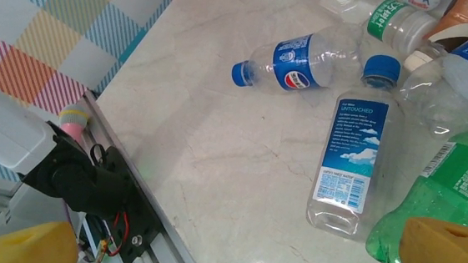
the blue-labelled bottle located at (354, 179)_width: 5.6 centimetres
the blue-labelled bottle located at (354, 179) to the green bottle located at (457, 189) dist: 6.8 centimetres
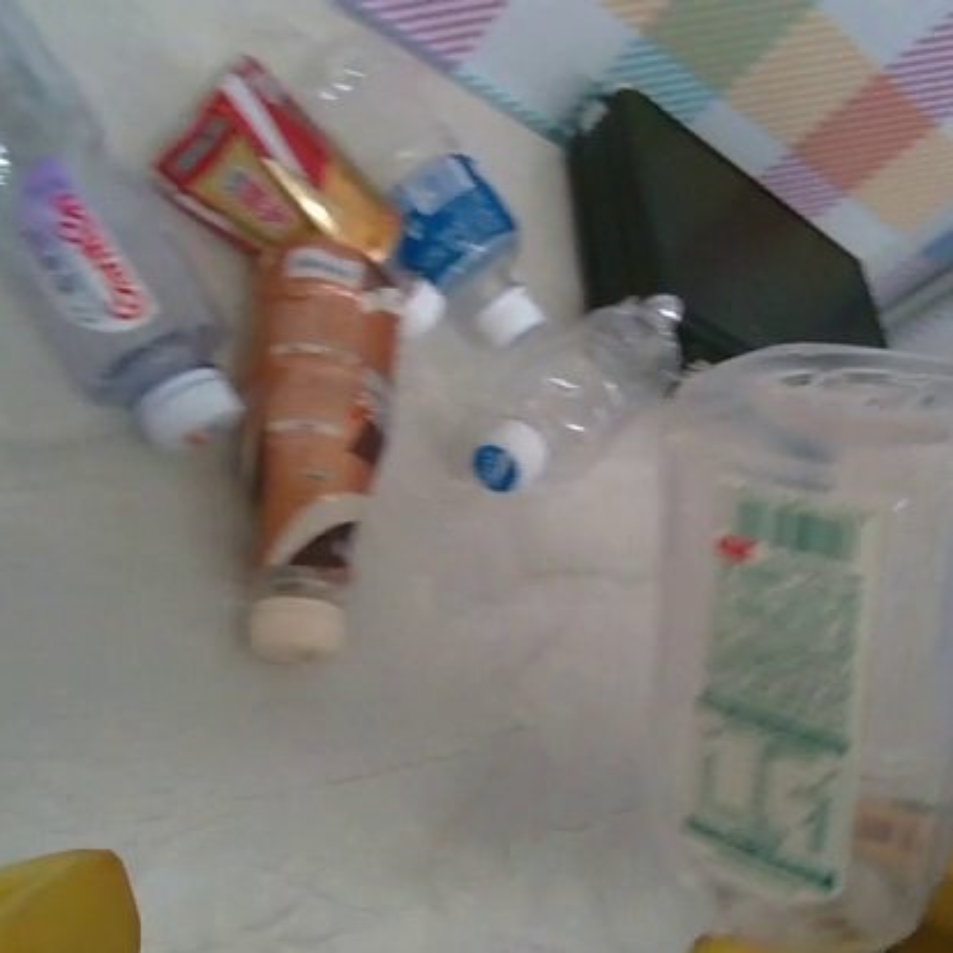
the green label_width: 2.6 centimetres
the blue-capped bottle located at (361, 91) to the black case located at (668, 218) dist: 20.6 centimetres
